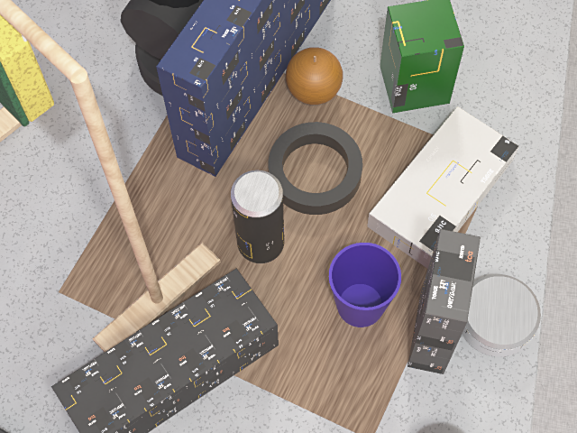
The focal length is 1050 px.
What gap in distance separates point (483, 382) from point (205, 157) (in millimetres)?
395

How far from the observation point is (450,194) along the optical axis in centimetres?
116.8

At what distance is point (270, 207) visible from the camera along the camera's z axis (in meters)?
1.056

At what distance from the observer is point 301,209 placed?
3.912 ft

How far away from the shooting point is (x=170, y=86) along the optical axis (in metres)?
1.074

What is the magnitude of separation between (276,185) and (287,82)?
0.210 meters

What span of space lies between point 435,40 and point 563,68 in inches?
8.57

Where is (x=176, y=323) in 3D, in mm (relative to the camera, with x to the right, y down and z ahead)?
(-114, 109, 1070)

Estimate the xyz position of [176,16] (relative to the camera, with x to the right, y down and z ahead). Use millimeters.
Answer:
(-121, -215, 1132)

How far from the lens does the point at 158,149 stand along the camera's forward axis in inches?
48.67

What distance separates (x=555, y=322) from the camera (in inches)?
72.14

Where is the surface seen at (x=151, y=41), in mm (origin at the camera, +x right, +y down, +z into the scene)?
(-153, -196, 1177)

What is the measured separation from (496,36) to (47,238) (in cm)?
59.6

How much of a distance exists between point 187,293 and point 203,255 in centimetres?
4.5

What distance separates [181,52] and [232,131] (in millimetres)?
161

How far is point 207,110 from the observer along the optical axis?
3.572ft

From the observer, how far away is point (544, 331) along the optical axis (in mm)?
1826

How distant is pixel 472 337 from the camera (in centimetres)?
110.8
